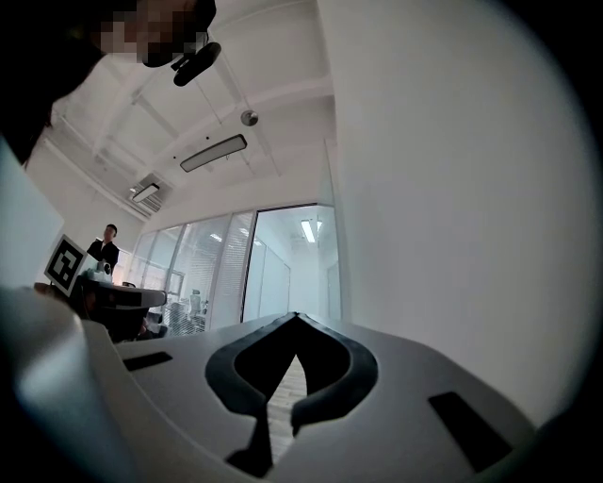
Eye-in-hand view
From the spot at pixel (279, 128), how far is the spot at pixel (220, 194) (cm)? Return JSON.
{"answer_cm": 156.9}

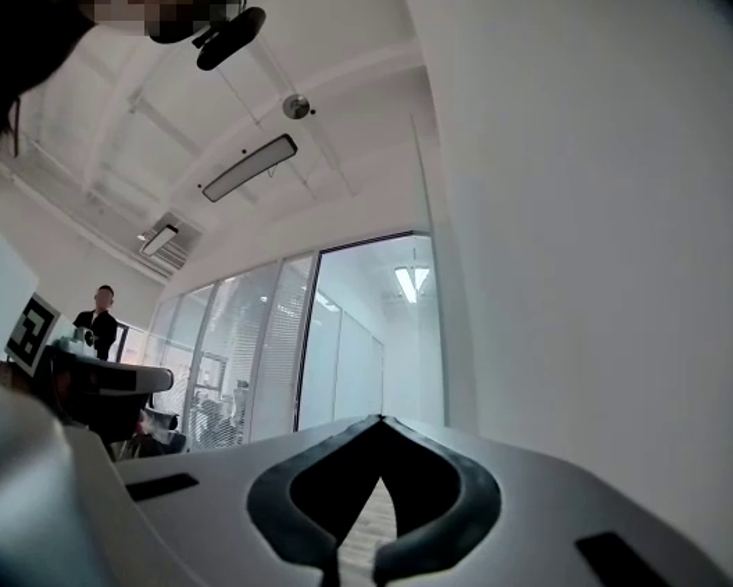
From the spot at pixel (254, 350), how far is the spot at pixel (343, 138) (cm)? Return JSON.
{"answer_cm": 245.4}

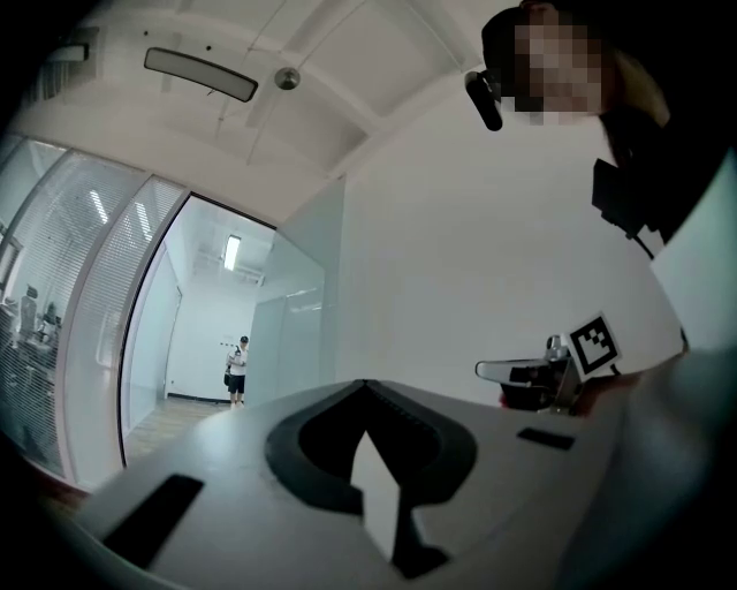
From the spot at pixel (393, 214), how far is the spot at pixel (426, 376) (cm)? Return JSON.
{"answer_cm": 70.8}

